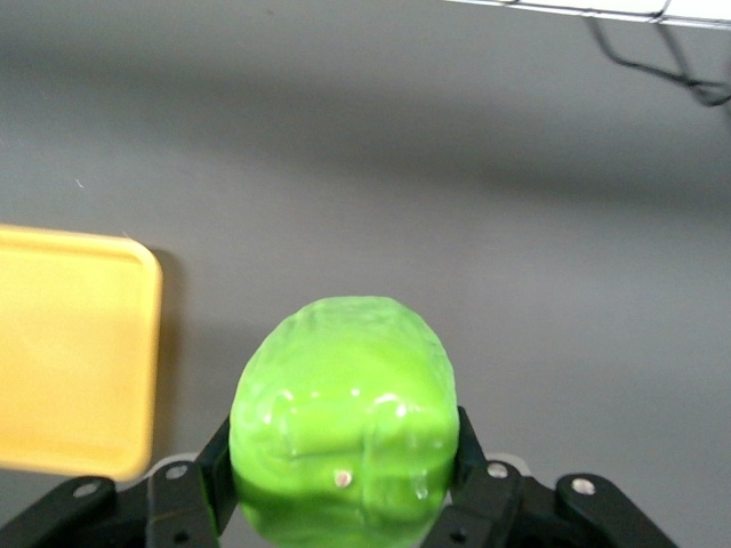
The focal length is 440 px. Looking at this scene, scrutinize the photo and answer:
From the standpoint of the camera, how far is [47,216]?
1.661 ft

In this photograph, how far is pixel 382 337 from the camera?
12.1 cm

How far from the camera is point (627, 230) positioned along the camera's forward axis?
18.82 inches

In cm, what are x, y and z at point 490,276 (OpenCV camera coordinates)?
(13.4, 0.1, 48.6)

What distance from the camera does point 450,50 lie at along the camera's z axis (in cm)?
48.0

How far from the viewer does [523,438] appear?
49.1cm

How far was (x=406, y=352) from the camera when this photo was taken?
0.392 ft

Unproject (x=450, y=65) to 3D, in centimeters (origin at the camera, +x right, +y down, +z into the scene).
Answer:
(9.0, -23.0, 48.1)

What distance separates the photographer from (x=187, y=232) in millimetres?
499

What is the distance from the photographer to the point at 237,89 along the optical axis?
492 millimetres

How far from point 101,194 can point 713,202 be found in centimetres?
68.0

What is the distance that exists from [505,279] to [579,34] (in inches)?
10.87

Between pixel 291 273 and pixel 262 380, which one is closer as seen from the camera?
pixel 262 380

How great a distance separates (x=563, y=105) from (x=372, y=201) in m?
0.232

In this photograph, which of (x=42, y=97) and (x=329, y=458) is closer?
(x=329, y=458)

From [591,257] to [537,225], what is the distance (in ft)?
0.224

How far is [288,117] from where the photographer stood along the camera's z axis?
49.0 centimetres

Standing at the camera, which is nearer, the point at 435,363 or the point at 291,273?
the point at 435,363

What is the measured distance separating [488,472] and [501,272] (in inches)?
15.55

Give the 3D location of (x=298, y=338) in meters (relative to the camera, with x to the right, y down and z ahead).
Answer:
(-0.019, 0.017, 0.123)

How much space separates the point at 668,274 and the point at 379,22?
420 millimetres
